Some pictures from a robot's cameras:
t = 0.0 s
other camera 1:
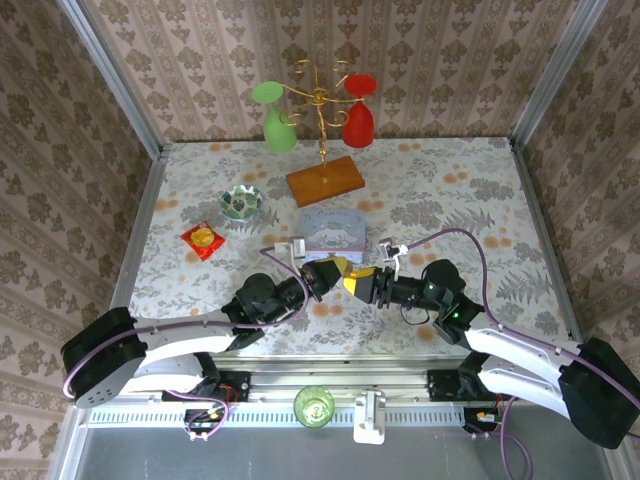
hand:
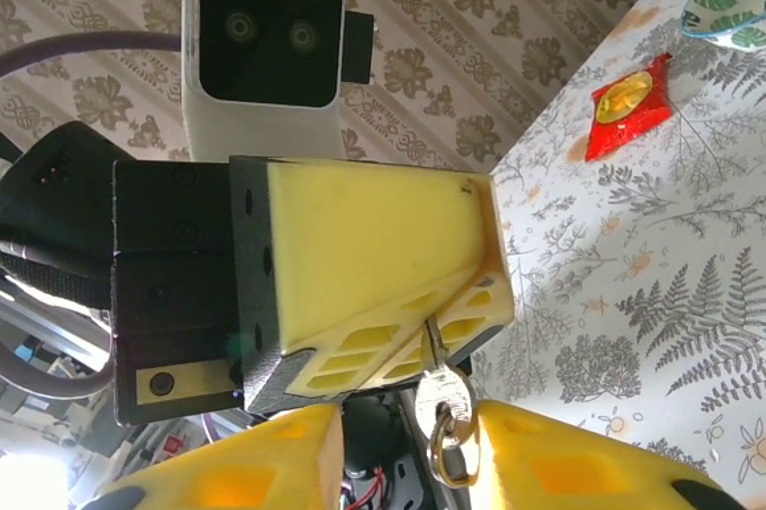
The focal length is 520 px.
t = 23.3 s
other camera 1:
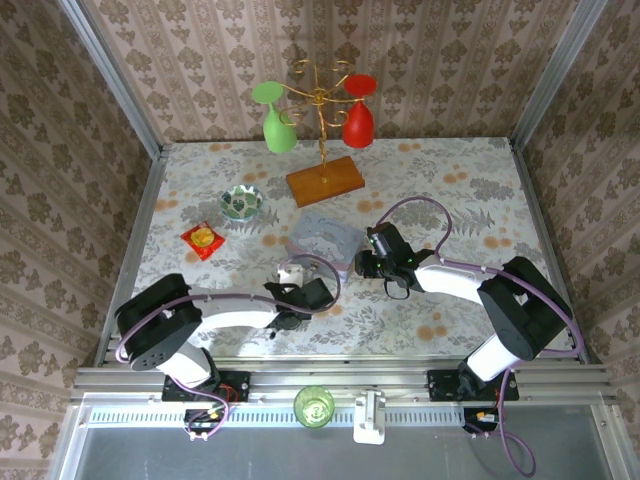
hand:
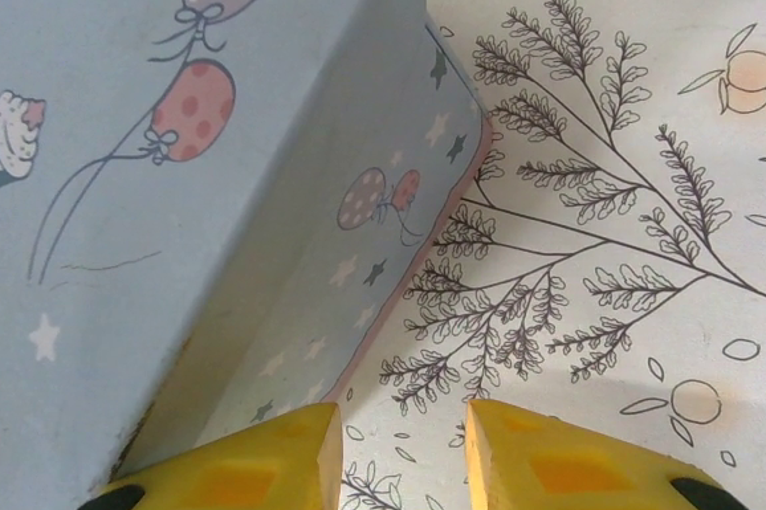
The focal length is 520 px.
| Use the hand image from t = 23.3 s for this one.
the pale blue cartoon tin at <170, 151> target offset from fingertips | Left 2.9 centimetres, up 5.4 centimetres, back 0.7 centimetres. |
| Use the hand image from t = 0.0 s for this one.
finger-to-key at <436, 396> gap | 0.8 centimetres. |
